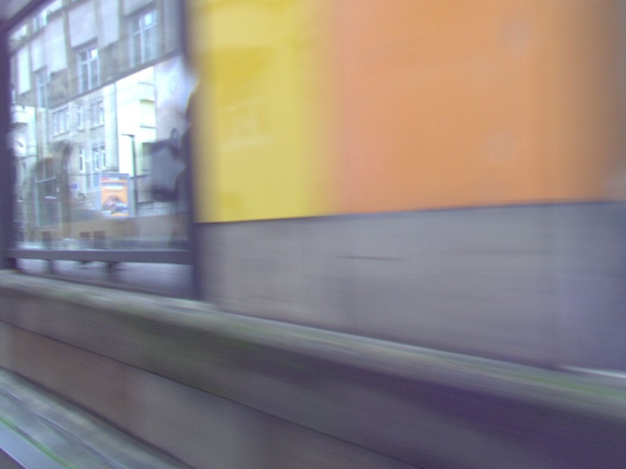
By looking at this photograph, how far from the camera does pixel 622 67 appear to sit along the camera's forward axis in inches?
56.0

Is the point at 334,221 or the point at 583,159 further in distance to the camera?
the point at 334,221

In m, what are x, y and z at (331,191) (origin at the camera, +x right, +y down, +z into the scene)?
(0.07, -0.15, 2.07)

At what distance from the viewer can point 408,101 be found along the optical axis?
2.03m

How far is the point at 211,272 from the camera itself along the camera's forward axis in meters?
5.58

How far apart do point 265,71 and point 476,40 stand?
96 centimetres

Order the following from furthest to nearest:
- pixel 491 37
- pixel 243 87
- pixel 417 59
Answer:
pixel 243 87 → pixel 417 59 → pixel 491 37

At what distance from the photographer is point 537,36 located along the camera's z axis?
149 cm

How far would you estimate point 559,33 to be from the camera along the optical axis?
157cm

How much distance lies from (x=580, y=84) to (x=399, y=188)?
76cm

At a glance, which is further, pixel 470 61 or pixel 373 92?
pixel 373 92

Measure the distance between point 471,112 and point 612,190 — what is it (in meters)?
0.45

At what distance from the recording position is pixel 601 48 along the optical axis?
4.65 feet

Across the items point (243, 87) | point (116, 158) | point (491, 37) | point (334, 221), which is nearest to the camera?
point (491, 37)

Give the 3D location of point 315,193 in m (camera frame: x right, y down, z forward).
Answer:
(0.02, -0.17, 2.43)

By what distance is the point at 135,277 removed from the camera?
5177 millimetres

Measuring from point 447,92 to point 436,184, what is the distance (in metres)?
0.29

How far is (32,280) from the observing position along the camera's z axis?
211 inches

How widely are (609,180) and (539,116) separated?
276 millimetres

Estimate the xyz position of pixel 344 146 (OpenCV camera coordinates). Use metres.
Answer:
(0.12, -0.31, 2.04)

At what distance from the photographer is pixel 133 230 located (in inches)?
162

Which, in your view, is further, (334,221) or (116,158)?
(116,158)

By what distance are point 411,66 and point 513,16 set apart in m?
0.35
